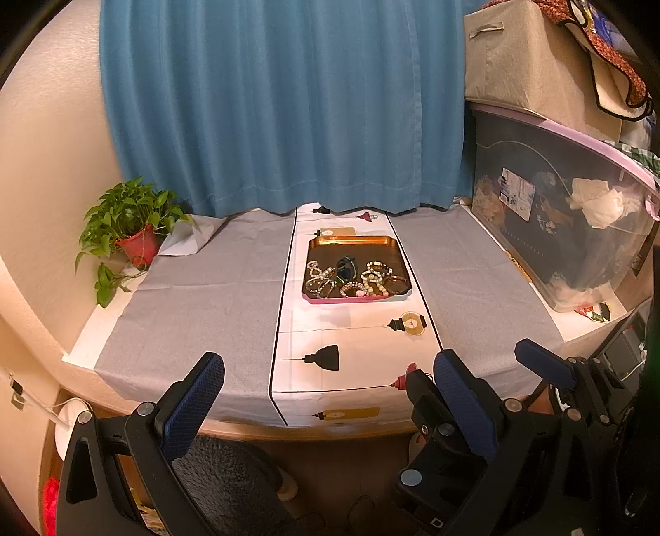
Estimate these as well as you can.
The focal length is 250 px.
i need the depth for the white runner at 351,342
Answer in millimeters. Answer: about 477 millimeters
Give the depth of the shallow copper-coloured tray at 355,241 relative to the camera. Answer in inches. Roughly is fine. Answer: about 29 inches
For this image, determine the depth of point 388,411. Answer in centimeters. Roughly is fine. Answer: about 45 centimeters
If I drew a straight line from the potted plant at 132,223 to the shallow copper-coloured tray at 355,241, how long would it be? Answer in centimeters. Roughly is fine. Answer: about 72 centimeters
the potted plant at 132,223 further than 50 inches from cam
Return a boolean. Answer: false
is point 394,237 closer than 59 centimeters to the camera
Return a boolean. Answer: false
